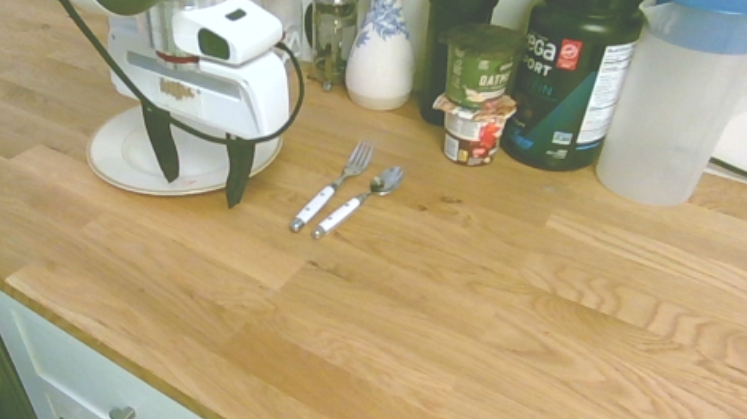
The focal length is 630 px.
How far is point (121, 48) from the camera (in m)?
0.607
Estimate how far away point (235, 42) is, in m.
0.505
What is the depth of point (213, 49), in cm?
52.0
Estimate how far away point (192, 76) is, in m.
0.577
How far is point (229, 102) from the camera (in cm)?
56.4
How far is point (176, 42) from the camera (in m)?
0.529
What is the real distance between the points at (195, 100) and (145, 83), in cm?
6.5
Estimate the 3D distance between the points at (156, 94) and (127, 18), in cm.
7.5
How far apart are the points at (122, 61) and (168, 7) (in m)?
0.124
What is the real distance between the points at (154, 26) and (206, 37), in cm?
4.9
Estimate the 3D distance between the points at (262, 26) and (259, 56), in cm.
2.5
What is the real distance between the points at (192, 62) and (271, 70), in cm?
7.4
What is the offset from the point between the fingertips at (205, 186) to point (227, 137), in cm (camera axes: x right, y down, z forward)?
3.3, -4.2, -7.9
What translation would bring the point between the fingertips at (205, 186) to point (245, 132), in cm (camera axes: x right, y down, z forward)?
5.0, -4.4, -9.2
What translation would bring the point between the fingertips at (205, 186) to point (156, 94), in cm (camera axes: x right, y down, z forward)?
-3.9, -8.6, -6.6
